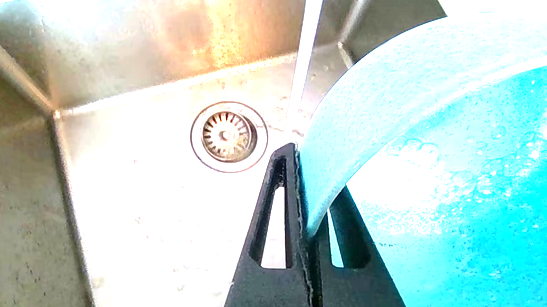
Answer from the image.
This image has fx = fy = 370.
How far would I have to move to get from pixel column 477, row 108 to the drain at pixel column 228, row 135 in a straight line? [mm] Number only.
436
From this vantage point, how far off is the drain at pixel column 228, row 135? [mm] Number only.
558
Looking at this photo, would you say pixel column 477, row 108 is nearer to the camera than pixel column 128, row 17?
yep
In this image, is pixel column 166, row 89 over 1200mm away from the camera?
nope
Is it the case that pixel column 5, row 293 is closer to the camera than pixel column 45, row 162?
yep
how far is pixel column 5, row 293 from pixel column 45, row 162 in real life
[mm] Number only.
213
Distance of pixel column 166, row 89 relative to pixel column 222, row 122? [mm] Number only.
99
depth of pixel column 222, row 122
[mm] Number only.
564
